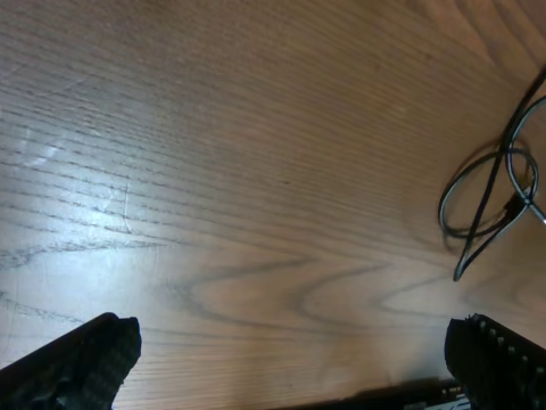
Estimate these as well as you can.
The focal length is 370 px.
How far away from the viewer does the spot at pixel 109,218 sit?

Estimated at 21.2 centimeters.

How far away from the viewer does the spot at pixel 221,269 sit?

Estimated at 26.2 centimeters.

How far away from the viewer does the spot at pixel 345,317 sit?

Estimated at 34.9 centimeters.

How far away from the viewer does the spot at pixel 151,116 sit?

Estimated at 19.2 centimeters.

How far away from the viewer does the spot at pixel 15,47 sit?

Estimated at 15.8 centimeters.

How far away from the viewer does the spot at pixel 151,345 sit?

Estimated at 27.6 centimeters.

